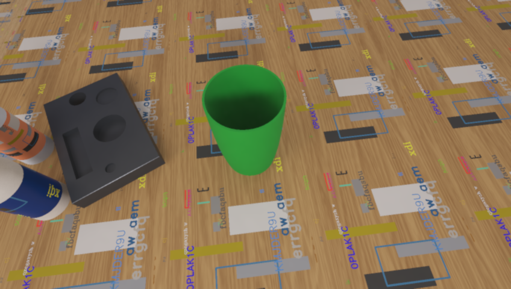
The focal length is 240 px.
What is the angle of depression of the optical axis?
63 deg.
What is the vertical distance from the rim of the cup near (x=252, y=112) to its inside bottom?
11.5 cm.
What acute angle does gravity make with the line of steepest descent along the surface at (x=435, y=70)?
90 deg.
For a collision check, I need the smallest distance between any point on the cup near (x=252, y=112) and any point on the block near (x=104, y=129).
7.7 cm.
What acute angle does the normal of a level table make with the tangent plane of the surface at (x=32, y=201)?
0 deg.
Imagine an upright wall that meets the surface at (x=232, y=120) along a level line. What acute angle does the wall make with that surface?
4 deg.
